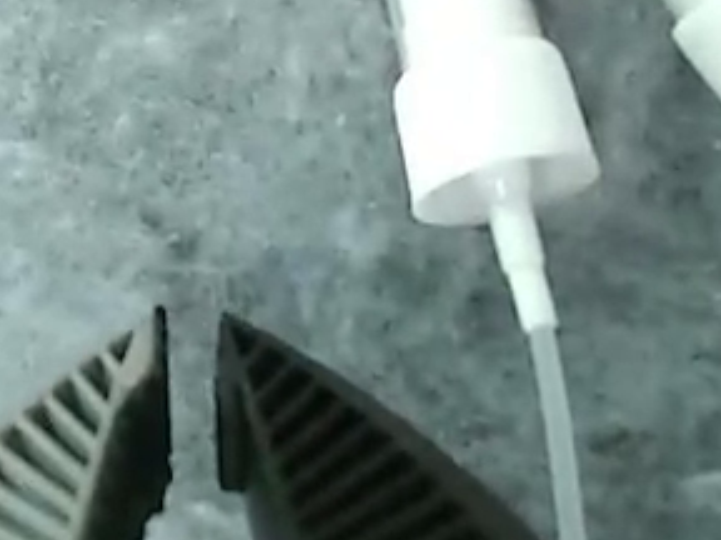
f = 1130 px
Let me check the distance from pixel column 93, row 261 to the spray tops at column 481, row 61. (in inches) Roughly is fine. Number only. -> 2
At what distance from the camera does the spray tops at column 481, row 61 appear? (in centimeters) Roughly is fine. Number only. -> 12
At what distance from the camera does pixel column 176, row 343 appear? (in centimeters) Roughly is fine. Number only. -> 14
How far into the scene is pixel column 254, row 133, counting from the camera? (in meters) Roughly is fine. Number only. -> 0.14
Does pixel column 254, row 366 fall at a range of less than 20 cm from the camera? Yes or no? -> yes
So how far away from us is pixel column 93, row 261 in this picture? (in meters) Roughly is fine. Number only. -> 0.14
